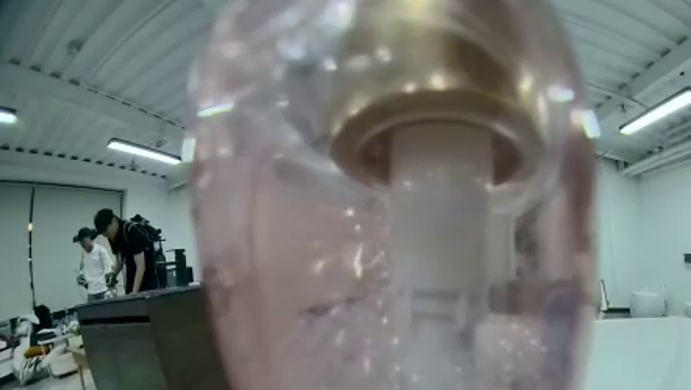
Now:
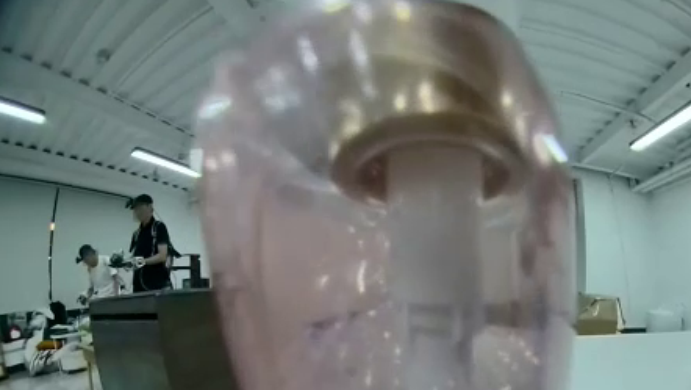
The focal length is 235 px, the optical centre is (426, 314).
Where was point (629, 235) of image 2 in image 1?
[615, 218]
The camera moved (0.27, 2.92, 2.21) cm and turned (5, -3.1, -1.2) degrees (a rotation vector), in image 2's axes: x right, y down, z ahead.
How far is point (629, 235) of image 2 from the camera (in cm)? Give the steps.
Same point in image 1: (615, 218)
Lens distortion: too large to triangulate
Depth by eye ≈ 305.6 cm
